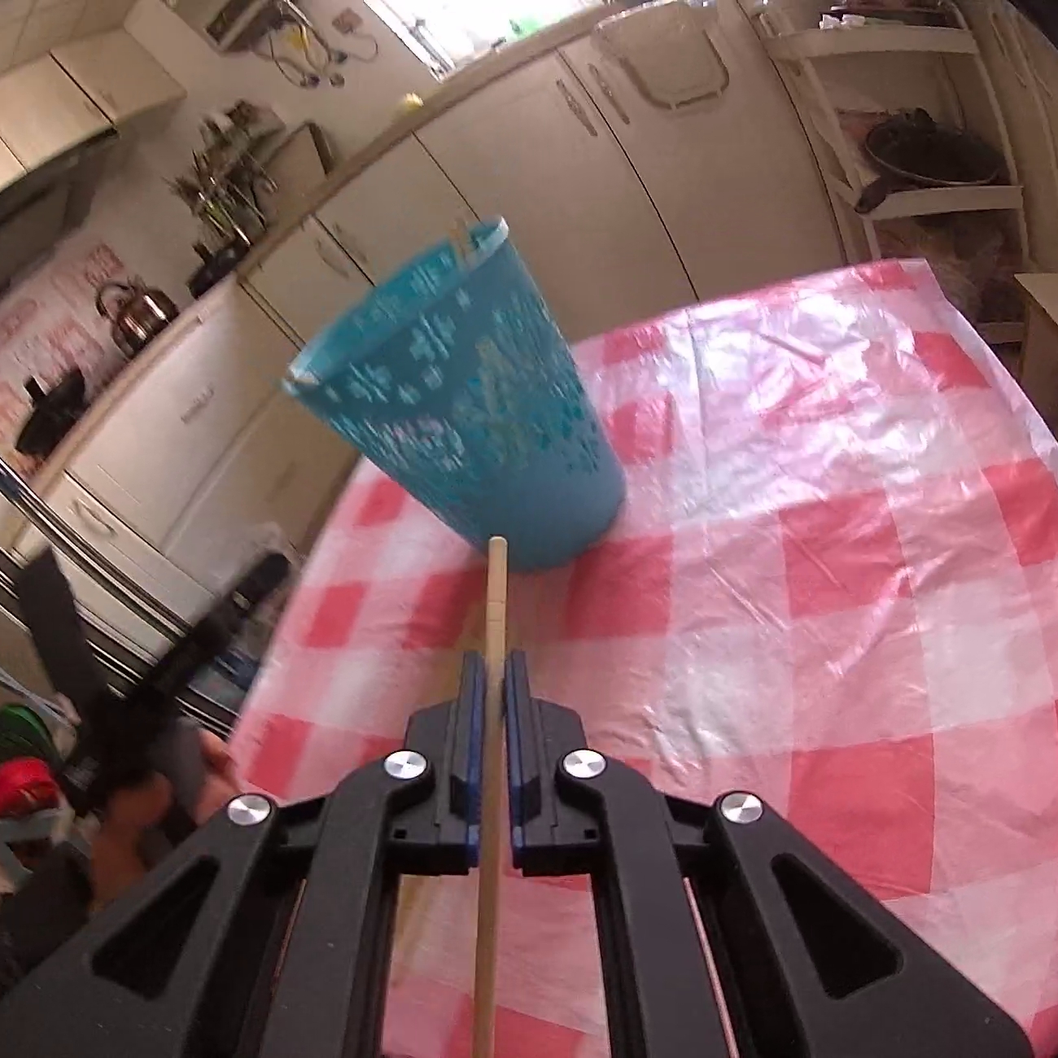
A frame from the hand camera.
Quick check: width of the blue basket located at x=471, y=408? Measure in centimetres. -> It's about 10.2 cm across.
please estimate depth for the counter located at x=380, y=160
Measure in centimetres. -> Around 86.7 cm.
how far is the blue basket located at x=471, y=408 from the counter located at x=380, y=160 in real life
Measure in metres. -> Approximately 1.088 m.
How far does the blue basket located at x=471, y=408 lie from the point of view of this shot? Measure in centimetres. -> Approximately 19.5 cm.
